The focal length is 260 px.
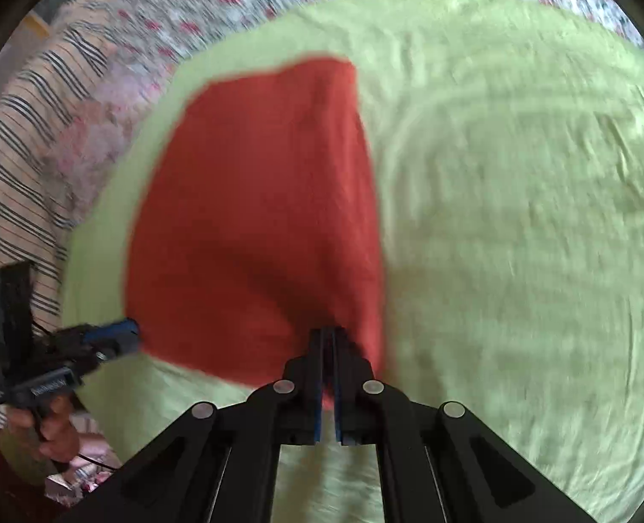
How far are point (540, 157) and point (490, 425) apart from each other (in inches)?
6.53

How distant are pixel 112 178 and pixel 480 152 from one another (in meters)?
0.70

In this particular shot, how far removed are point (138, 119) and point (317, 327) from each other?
66.7 centimetres

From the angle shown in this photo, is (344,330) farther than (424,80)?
No

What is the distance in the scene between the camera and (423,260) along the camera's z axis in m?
0.14

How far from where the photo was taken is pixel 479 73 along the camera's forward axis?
0.16 metres

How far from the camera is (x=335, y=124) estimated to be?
0.533 feet

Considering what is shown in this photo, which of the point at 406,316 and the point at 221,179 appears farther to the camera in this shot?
the point at 221,179

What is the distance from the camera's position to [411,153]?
0.18 m

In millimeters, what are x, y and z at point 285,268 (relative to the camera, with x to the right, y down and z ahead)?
(-21, 4, 148)

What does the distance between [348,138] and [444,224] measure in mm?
85

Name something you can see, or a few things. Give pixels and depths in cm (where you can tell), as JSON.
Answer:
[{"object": "green sheet", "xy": [519, 244], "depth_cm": 11.3}, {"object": "striped cloth", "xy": [26, 159]}]

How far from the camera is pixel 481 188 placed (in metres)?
0.14

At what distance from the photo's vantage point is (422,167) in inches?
6.59

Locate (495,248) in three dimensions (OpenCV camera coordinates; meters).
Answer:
(0.093, -0.008, 0.120)

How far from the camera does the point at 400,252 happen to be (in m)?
0.15

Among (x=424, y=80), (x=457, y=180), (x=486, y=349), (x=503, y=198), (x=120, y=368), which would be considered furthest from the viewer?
(x=120, y=368)

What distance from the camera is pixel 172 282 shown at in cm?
18.4
